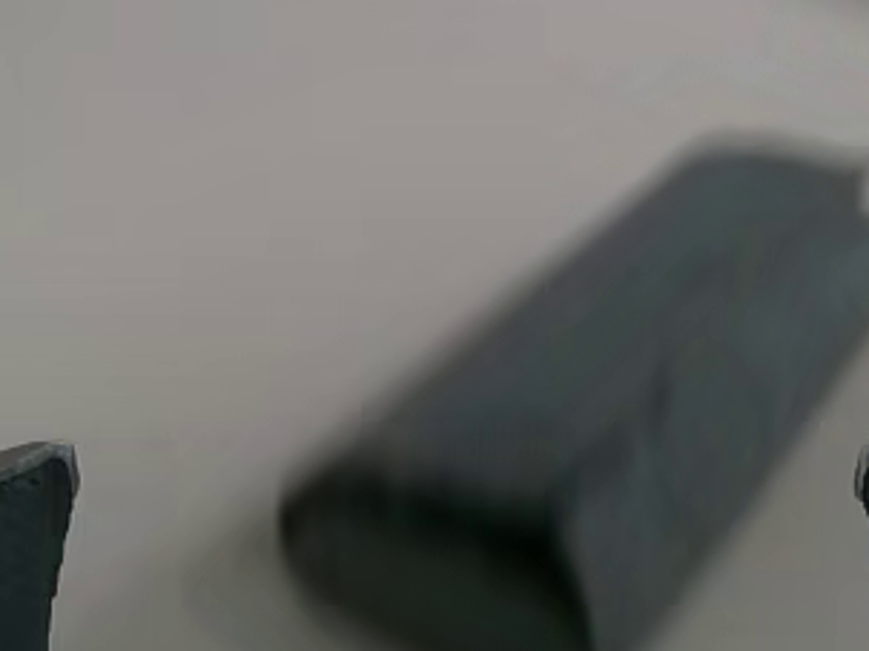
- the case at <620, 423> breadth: 5.7 centimeters
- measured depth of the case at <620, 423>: 17.7 centimeters
